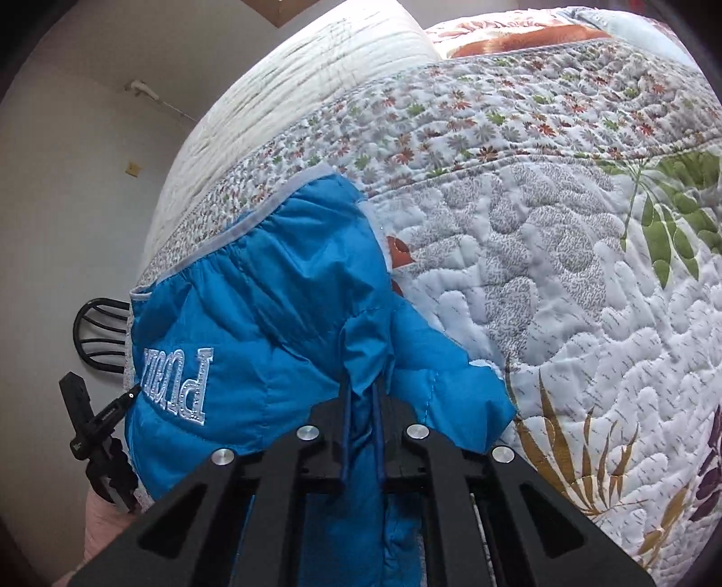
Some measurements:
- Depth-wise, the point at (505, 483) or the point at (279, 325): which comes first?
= point at (505, 483)
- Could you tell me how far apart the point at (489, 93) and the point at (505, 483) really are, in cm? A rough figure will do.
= 22
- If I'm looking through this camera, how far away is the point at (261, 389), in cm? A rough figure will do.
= 13
